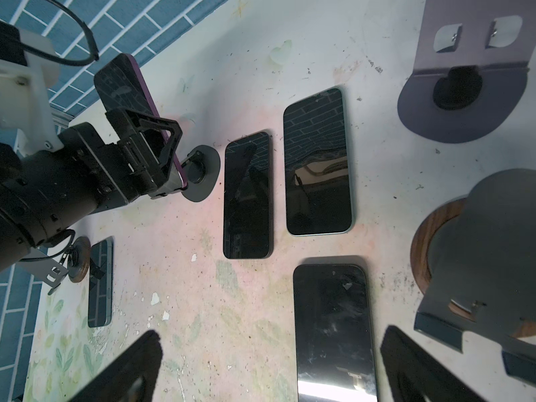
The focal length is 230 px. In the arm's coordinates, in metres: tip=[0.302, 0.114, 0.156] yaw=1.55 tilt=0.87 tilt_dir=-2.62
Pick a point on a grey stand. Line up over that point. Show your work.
Grey stand: at (455, 104)
Spot straight below the gripper: (343, 303)
Offset right in the picture ≈ 0.107 m
Offset up in the picture ≈ 0.156 m
Picture right, in the arm's axes = (cos(yaw), sin(yaw)) = (cos(1.55), sin(1.55)) = (0.021, 1.000)
Picture up, in the arm's axes = (-sin(yaw), cos(yaw)) = (-1.000, 0.021)
Move = offset right × picture right + offset up × picture up = 0.107 × (0.021, 1.000) + 0.156 × (-1.000, 0.021) = (-0.154, 0.110) m
Target = tip + move = (0.302, 0.114) + (-0.154, 0.110) = (0.148, 0.224) m
Length of the move = √((-0.154)² + 0.110²) = 0.189 m
Lined up already (within 0.02 m)? 0.189 ≥ 0.02, so no
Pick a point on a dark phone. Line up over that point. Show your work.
Dark phone: at (247, 242)
Spot straight below the gripper: (343, 303)
Offset right in the picture ≈ -0.109 m
Offset up in the picture ≈ 0.060 m
Picture right, in the arm's axes = (cos(yaw), sin(yaw)) = (cos(1.55), sin(1.55)) = (0.021, 1.000)
Picture up, in the arm's axes = (-sin(yaw), cos(yaw)) = (-1.000, 0.021)
Move = offset right × picture right + offset up × picture up = -0.109 × (0.021, 1.000) + 0.060 × (-1.000, 0.021) = (-0.062, -0.108) m
Target = tip + move = (0.302, 0.114) + (-0.062, -0.108) = (0.240, 0.006) m
Length of the move = √((-0.062)² + (-0.108)²) = 0.125 m
Lined up already (within 0.02 m)? 0.125 ≥ 0.02, so no
